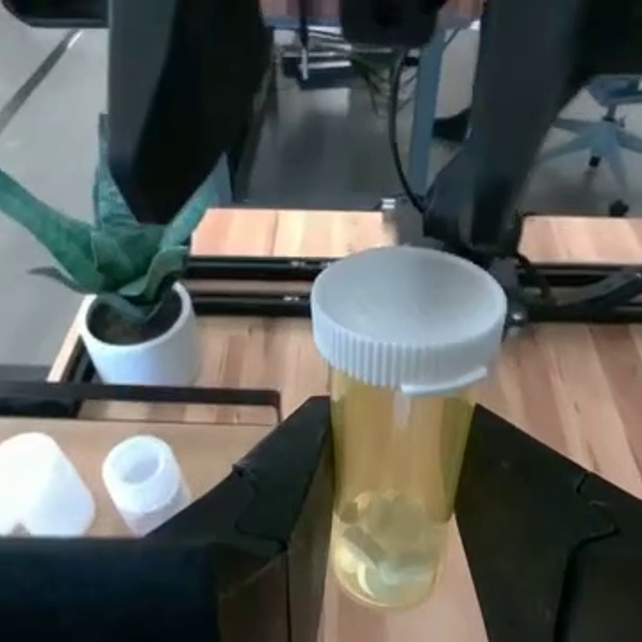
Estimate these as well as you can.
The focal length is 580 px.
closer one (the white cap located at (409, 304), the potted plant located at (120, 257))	The white cap.
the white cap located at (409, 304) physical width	2.8 centimetres.
